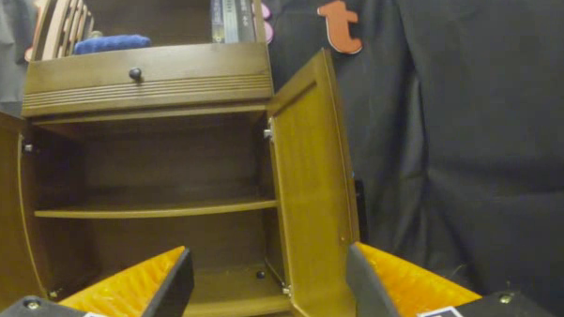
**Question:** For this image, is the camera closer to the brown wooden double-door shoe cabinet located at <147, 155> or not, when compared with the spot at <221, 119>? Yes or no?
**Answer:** No.

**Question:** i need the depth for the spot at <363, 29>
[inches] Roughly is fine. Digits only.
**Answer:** 47

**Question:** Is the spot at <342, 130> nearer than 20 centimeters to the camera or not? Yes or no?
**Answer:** No.

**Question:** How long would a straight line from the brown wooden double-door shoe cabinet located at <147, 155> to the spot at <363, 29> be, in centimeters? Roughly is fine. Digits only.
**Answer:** 106

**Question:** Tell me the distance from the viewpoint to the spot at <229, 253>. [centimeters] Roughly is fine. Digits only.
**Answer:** 92

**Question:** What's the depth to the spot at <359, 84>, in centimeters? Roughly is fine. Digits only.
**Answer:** 113

